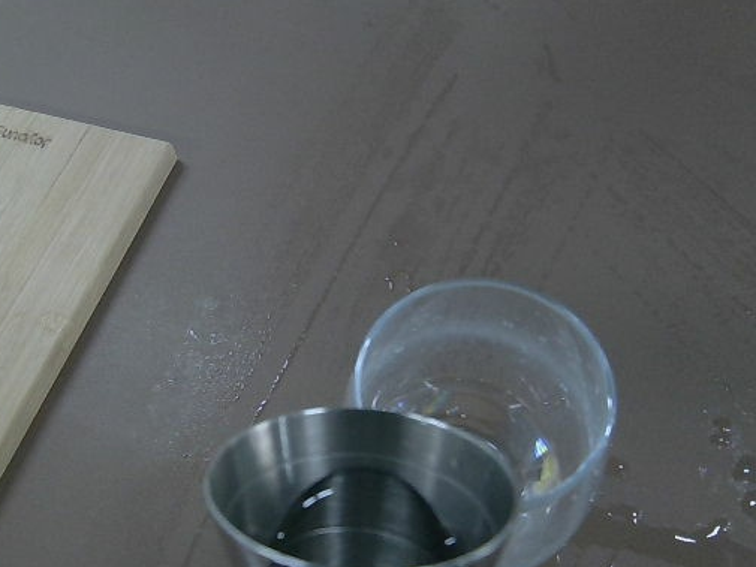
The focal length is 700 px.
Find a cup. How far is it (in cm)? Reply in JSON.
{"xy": [364, 519], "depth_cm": 18.1}
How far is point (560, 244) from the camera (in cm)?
40.3
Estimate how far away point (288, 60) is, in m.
0.501
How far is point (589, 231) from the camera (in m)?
0.404
